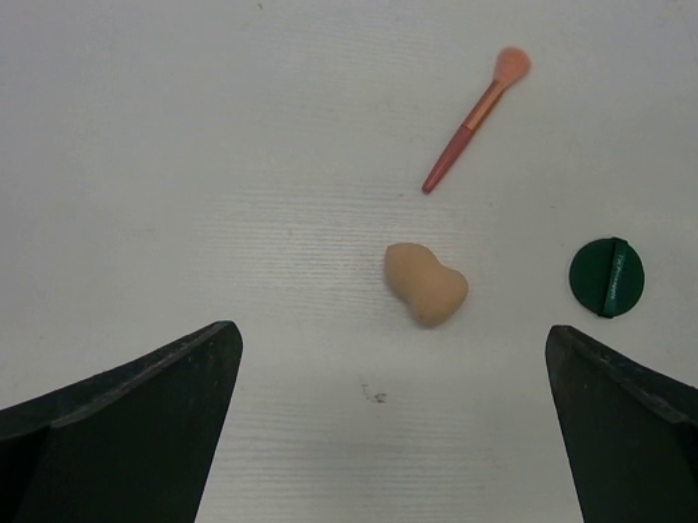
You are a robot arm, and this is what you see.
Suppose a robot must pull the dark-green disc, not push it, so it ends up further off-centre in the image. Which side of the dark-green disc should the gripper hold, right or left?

right

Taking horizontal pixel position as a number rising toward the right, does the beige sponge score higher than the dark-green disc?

no

